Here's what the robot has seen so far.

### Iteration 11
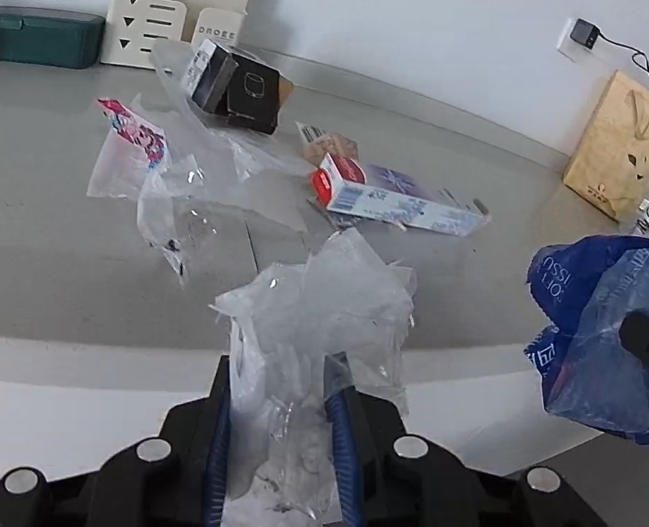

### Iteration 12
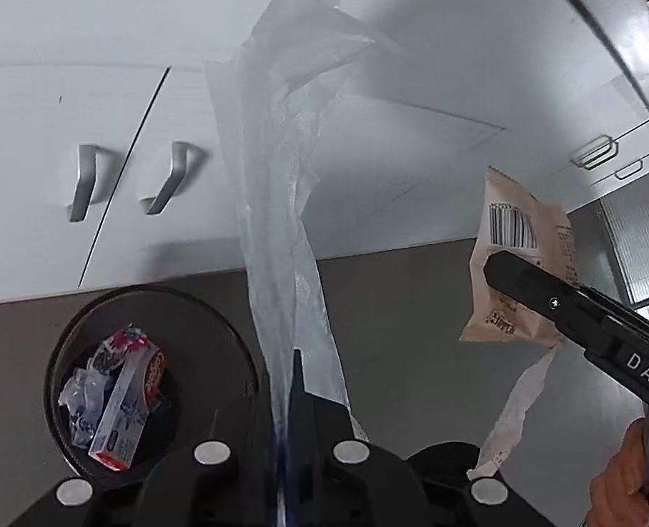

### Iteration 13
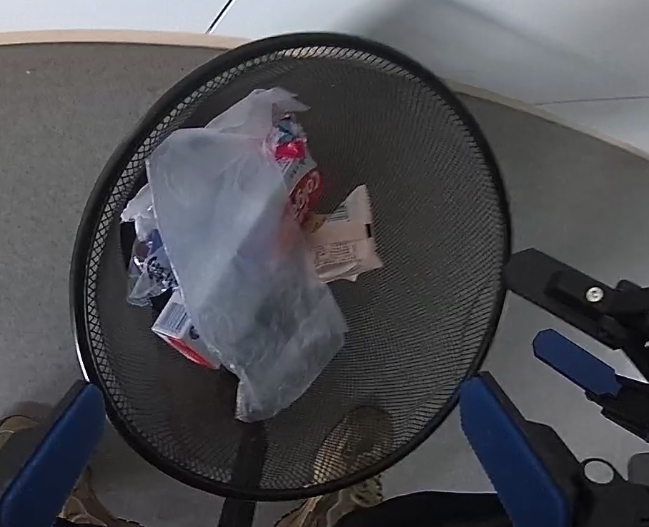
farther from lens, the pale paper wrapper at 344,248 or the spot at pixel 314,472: The pale paper wrapper at 344,248.
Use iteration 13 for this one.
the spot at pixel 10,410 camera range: 372 mm.
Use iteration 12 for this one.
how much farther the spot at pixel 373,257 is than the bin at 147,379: 481 mm.
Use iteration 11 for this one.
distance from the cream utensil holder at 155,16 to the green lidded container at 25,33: 197 mm.
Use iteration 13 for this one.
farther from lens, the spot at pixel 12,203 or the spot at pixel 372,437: The spot at pixel 12,203.
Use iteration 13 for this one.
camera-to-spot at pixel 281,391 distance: 309 mm.
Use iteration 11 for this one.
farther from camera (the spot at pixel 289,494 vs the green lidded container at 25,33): The green lidded container at 25,33.
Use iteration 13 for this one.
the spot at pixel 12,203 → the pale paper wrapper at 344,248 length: 319 mm.
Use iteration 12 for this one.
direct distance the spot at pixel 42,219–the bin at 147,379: 328 mm.
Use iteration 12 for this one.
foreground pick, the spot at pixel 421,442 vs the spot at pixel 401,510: The spot at pixel 401,510.
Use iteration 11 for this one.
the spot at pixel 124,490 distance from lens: 63 mm.
